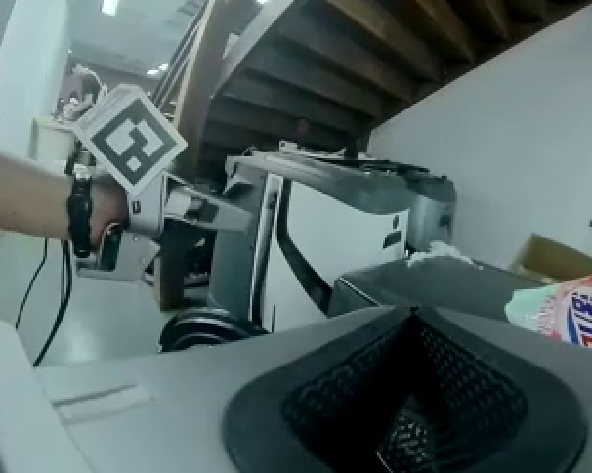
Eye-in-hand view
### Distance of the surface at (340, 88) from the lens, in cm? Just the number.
175.6

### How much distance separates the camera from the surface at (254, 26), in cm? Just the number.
127.2

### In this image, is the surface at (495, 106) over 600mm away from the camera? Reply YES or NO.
YES

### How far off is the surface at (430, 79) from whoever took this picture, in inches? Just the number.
64.5

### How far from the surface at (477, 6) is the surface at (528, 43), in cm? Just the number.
49.7

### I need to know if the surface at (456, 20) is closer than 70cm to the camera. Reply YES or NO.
NO

